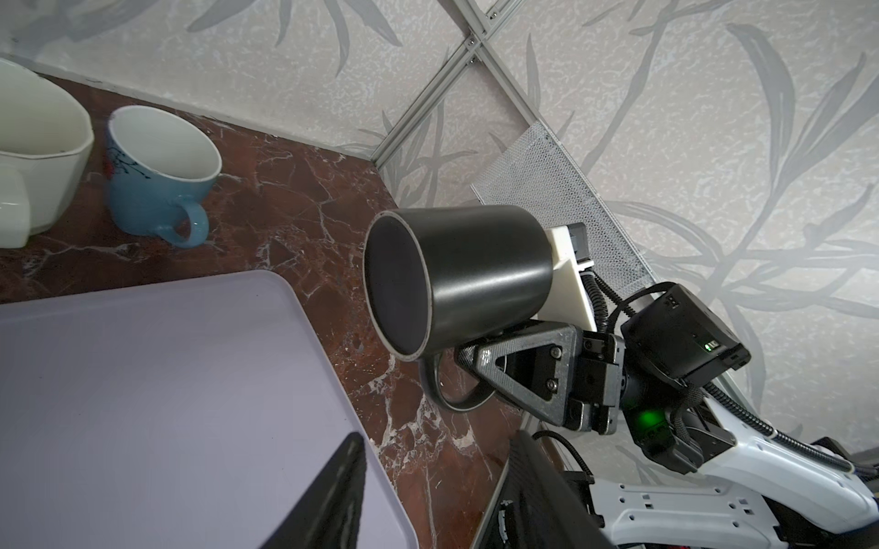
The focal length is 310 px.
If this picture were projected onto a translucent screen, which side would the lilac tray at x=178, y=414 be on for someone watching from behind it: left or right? right
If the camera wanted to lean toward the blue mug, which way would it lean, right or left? left
